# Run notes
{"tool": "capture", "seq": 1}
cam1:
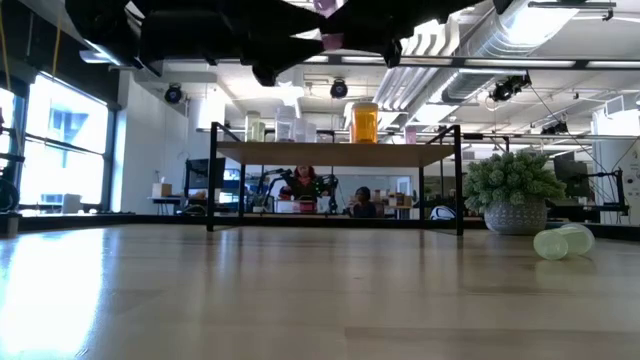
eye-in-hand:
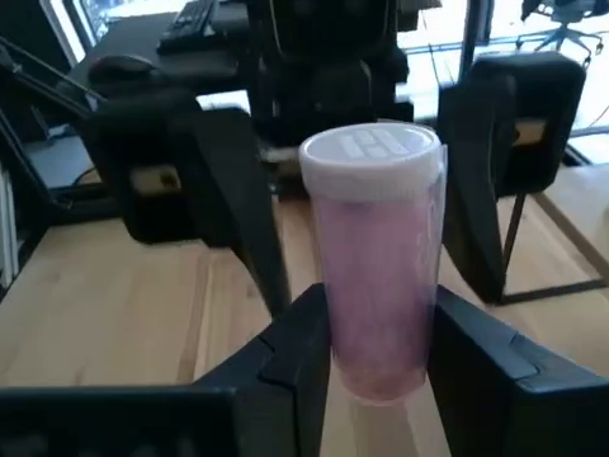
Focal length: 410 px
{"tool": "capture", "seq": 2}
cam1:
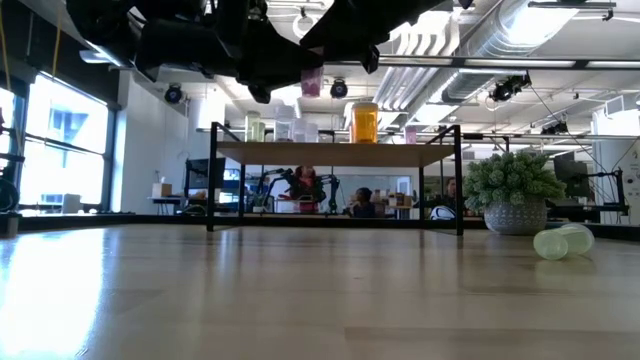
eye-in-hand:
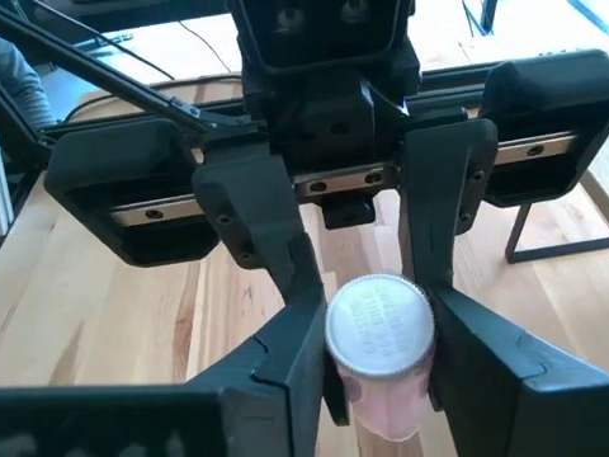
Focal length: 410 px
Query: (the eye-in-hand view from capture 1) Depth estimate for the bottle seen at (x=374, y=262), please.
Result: approximately 3 inches
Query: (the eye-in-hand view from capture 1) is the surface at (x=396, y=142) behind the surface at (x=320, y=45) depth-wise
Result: nope
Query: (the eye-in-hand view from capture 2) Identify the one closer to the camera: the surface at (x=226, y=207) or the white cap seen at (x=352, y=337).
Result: the white cap seen at (x=352, y=337)
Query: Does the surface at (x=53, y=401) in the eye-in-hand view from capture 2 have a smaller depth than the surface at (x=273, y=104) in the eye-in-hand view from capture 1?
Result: yep
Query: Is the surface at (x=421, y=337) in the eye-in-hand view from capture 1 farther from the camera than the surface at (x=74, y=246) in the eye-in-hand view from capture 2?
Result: nope
